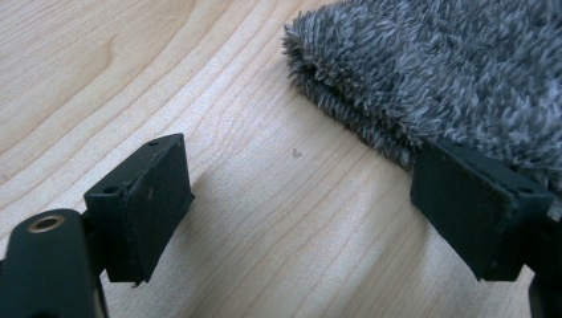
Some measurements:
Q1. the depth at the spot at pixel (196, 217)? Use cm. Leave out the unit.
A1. 10.1

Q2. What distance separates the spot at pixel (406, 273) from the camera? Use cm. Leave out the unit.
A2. 9.4

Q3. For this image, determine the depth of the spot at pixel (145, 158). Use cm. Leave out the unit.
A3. 7.6

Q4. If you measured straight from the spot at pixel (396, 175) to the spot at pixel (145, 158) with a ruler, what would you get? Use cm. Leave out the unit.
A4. 8.6

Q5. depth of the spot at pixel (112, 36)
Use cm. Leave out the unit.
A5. 13.4

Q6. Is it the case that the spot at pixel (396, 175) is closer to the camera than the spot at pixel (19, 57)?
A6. yes

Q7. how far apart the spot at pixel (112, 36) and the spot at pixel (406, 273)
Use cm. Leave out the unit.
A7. 15.9

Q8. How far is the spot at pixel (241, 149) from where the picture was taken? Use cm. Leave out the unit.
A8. 11.2

